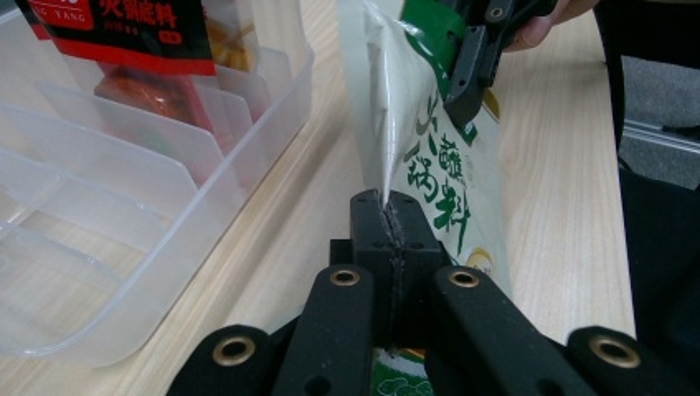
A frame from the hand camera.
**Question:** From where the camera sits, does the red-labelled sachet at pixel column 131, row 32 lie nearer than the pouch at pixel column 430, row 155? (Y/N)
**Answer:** N.

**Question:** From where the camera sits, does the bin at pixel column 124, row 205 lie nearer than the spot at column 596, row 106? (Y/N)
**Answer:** Y.

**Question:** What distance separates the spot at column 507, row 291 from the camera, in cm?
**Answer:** Roughly 18.4 centimetres from the viewpoint.

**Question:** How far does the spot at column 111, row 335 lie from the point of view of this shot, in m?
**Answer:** 0.145 metres from the camera.

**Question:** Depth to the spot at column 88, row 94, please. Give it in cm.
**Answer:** I'd estimate 20.0 centimetres.

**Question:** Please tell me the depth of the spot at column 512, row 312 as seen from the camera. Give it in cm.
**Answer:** Somewhere near 6.3 centimetres.

